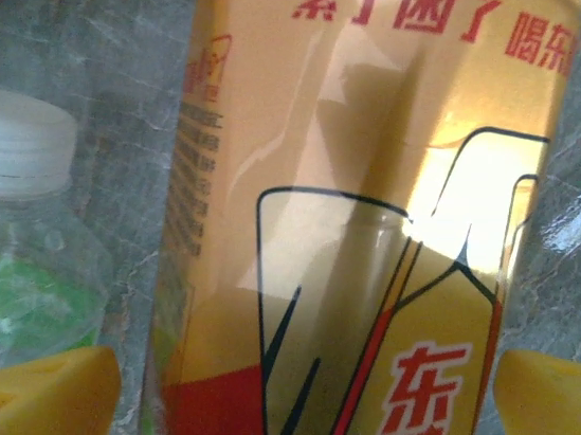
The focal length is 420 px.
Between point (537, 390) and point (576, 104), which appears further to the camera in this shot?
point (576, 104)

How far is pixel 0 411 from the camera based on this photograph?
0.07 m

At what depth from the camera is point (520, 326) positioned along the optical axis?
0.12 meters

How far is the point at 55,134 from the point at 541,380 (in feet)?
0.40

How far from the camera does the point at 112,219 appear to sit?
141 millimetres

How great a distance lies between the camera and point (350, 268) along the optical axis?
0.204 ft

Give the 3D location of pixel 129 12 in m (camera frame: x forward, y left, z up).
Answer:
(0.122, 0.047, 0.060)

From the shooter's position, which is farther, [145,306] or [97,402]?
[145,306]

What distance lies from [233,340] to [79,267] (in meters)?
0.10

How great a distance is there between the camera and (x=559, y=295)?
0.11m

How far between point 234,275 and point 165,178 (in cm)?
7.8

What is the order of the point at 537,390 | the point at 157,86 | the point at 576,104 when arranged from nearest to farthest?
the point at 537,390 < the point at 576,104 < the point at 157,86

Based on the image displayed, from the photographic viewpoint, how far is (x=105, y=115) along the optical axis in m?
0.13

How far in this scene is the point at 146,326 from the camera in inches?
5.86

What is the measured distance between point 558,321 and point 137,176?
0.436 feet

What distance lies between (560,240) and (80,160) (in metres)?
0.15

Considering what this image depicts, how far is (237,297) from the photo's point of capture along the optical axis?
0.06 meters

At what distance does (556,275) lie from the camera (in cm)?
10.9

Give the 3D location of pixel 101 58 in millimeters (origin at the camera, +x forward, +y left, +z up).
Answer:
(128, 58, 49)

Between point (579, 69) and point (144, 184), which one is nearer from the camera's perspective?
point (579, 69)

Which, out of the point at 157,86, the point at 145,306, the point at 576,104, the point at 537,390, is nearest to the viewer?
the point at 537,390

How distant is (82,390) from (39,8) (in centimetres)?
11.5

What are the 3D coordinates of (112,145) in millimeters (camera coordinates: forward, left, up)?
(134, 57, 23)
